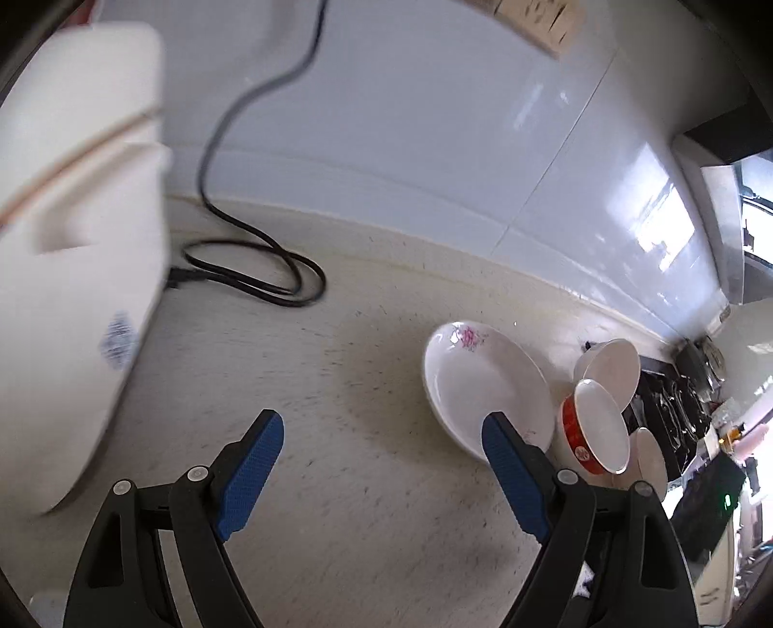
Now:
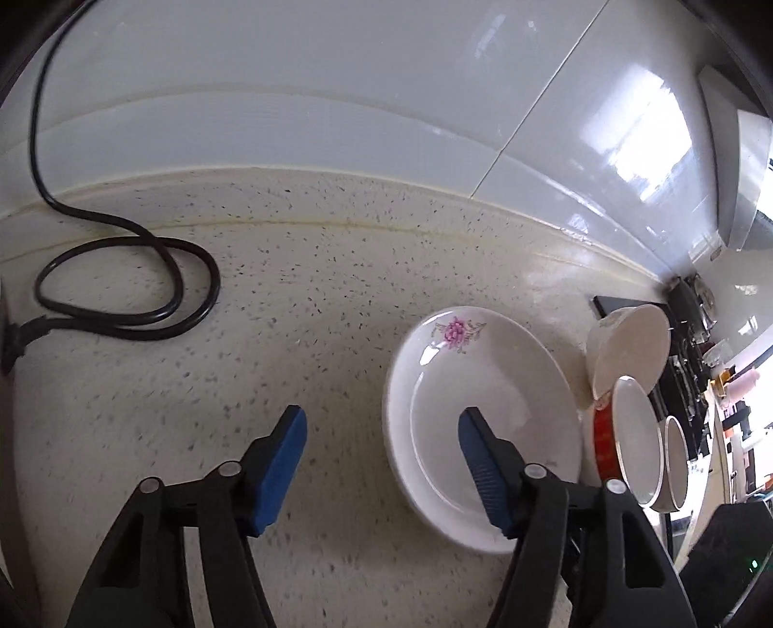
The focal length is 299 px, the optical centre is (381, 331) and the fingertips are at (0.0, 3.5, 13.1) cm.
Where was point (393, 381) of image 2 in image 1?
[426, 356]
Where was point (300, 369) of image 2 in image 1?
[373, 340]
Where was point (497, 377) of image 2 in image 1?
[495, 370]
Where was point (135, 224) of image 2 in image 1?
[269, 237]
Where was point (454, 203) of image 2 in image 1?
[478, 262]
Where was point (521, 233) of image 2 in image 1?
[529, 288]
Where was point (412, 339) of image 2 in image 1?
[438, 334]
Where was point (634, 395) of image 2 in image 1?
[602, 399]
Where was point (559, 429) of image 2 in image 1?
[538, 410]
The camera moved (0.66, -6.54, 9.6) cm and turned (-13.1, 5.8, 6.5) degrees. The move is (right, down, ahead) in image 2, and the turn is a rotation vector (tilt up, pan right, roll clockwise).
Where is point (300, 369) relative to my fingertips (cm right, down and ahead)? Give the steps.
In image 1: (373, 340)
Lens distortion: small
Without the rotation = (373, 340) rotated by (13.1, -5.8, -6.5) degrees = (339, 273)
Disparity in y = 273 − 369 = -96 px
Pixels from centre = 273 − 331 = -58 px
Depth = (focal length × move down − pixels from centre × move ahead) / disparity = (299 × (-6.54) − (-58) × 9.6) / (-96) = (-1955.46 − (-556.8)) / (-96) = -1398.66 / (-96) = 14.6 cm
Right of the camera ≈ -4.1 cm
Down from the camera ≈ 1.9 cm
Offset = (right, down, depth) − fingertips = (-4.1, 1.9, 14.6) − (0.0, 3.5, 13.1) = (-4.1, -1.6, 1.5) cm
Between the fingers? no
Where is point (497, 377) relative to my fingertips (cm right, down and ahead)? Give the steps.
In image 1: (495, 370)
Lens distortion: small
Without the rotation = (495, 370) rotated by (13.1, -5.8, -6.5) degrees = (461, 290)
Disparity in y = 290 − 377 = -87 px
Pixels from centre = 290 − 331 = -41 px
Depth = (focal length × move down − pixels from centre × move ahead) / disparity = (299 × (-6.54) − (-41) × 9.6) / (-87) = (-1955.46 − (-393.6)) / (-87) = -1561.86 / (-87) = 18.0 cm
Right of the camera ≈ 7.4 cm
Down from the camera ≈ 2.9 cm
Offset = (right, down, depth) − fingertips = (7.4, 2.9, 18.0) − (0.0, 3.5, 13.1) = (7.4, -0.6, 4.9) cm
Between the fingers? no
